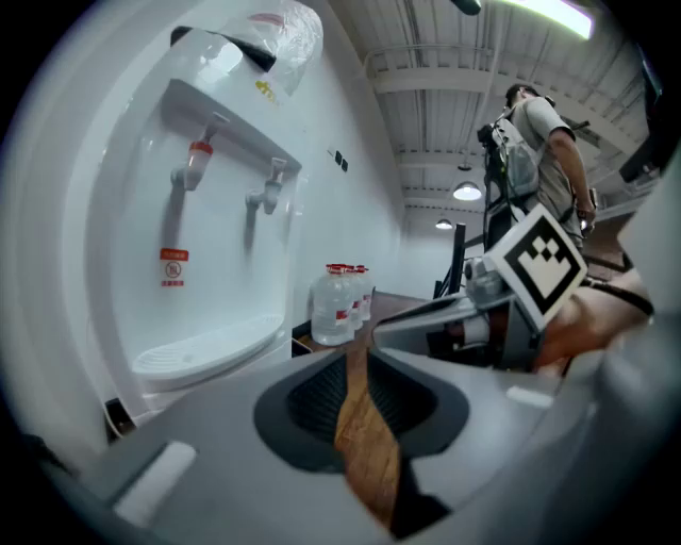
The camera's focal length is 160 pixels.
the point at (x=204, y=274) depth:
0.16m
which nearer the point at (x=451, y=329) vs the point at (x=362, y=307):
The point at (x=451, y=329)
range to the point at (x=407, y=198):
3.81m
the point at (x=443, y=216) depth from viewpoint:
3.90m
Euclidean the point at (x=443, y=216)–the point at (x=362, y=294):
4.08m
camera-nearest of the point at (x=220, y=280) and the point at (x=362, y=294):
The point at (x=220, y=280)
